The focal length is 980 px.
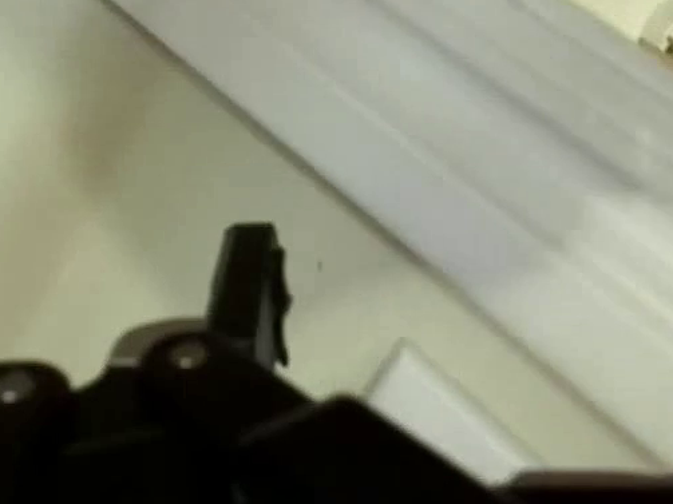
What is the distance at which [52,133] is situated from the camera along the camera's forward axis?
319 millimetres

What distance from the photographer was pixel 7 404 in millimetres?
105

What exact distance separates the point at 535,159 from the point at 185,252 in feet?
0.36

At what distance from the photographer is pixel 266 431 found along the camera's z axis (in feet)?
0.32

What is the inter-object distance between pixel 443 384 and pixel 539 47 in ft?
0.29

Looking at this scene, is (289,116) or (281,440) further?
(289,116)

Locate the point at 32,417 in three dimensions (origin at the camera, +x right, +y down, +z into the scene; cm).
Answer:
(-3.1, 1.7, 10.4)

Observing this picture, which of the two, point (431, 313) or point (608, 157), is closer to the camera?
point (608, 157)

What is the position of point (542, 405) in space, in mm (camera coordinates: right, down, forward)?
(50, 37, 242)

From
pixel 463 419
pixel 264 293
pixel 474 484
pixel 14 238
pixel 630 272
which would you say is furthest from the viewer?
pixel 14 238

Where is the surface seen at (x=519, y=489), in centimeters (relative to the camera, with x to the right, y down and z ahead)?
(1.8, 2.3, 9.7)

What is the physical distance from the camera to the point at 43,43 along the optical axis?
12.62 inches

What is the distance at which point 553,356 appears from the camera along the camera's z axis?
0.23 meters

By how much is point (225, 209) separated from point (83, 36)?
79mm

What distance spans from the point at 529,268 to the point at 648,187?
3.3cm

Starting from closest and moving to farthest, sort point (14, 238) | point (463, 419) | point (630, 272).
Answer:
1. point (630, 272)
2. point (463, 419)
3. point (14, 238)

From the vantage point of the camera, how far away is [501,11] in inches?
9.58

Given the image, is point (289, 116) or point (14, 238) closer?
point (289, 116)

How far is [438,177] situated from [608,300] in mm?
52

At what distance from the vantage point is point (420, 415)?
0.26 metres

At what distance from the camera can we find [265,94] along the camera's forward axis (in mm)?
273

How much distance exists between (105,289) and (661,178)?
171 mm

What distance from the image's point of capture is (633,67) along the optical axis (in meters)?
0.23
